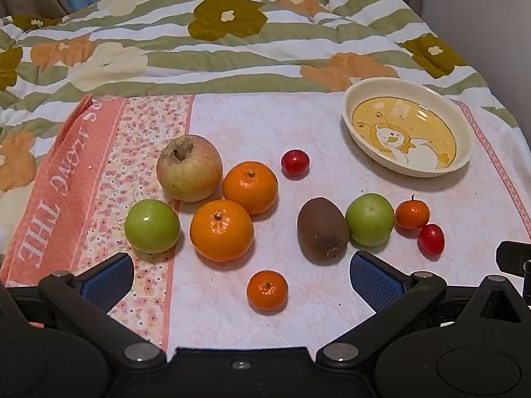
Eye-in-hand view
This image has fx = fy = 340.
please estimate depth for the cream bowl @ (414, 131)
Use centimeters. The cream bowl @ (414, 131) sits about 44.8 cm away.
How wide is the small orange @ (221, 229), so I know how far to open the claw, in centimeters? I'd say 6.2 cm.
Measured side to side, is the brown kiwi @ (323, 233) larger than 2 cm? Yes
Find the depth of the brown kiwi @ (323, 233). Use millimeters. The depth is 315 mm.
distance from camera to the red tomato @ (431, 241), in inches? About 12.4 in.
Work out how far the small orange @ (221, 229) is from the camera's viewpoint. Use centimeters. It's about 31.1 cm away.
